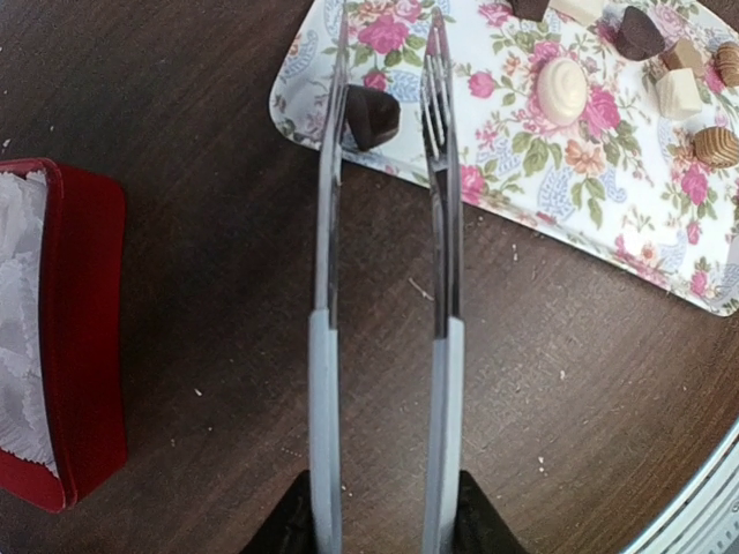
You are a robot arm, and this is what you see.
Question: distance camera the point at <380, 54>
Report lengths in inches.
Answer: 7

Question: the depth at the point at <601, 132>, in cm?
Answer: 18

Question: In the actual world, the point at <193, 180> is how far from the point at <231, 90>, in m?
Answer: 0.05

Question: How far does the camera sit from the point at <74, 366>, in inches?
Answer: 6

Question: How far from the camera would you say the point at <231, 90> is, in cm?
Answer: 18

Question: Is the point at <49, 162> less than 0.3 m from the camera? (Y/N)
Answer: Y

